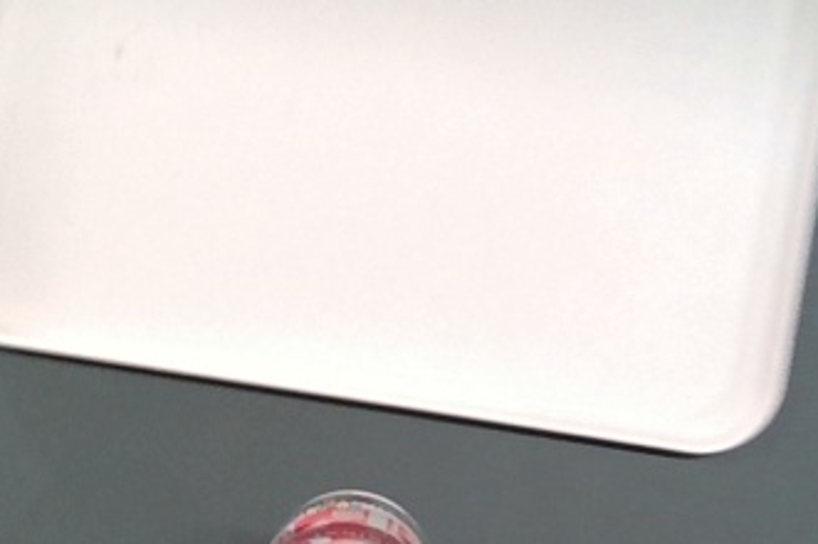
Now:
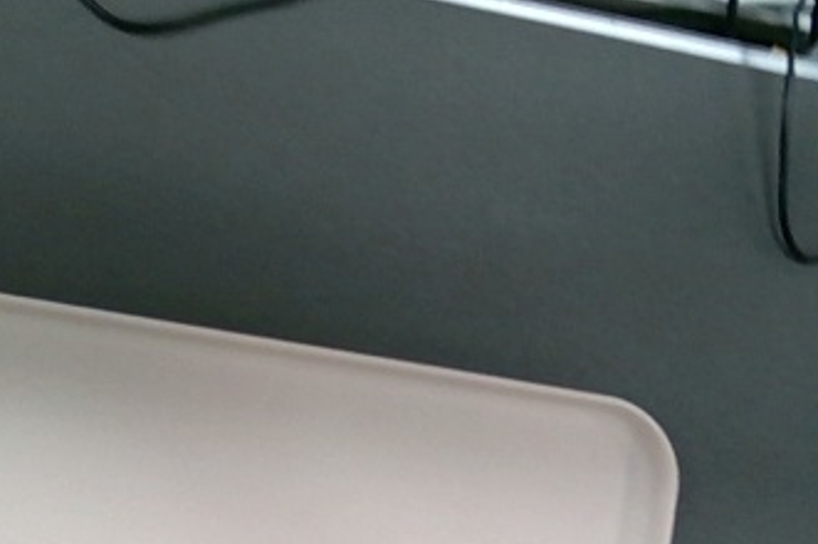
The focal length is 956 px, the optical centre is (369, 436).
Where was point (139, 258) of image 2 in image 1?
out of view
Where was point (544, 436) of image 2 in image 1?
out of view
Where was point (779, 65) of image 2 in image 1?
out of view
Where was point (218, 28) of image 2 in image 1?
out of view
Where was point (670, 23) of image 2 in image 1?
out of view
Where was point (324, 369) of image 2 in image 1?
out of view
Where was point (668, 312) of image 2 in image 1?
out of view
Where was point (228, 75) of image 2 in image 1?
out of view
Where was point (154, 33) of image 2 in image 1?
out of view
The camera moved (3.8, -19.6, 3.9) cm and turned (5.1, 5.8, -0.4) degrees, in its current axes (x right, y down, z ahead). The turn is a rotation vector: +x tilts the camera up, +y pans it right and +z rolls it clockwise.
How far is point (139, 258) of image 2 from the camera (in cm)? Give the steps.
In image 1: out of view, so can't triangulate
Depth ≈ 39.2 cm
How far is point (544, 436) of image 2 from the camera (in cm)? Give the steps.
In image 1: out of view, so can't triangulate
Depth ≈ 40.2 cm
